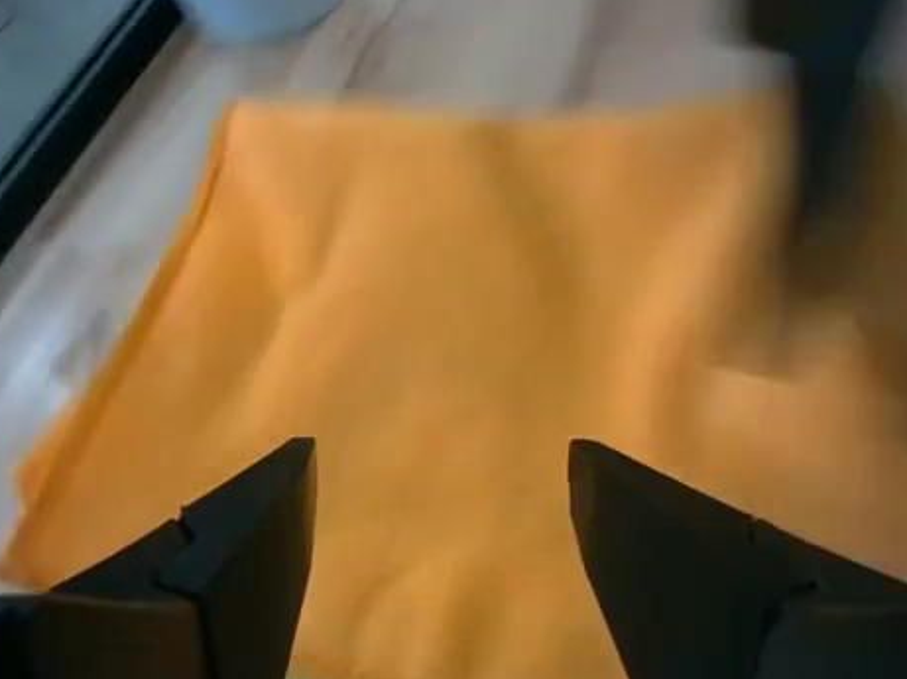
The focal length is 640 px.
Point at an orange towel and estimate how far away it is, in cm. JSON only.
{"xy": [455, 292], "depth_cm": 21.8}
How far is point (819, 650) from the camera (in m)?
0.053
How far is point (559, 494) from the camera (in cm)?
18.0
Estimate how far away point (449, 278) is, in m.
0.221
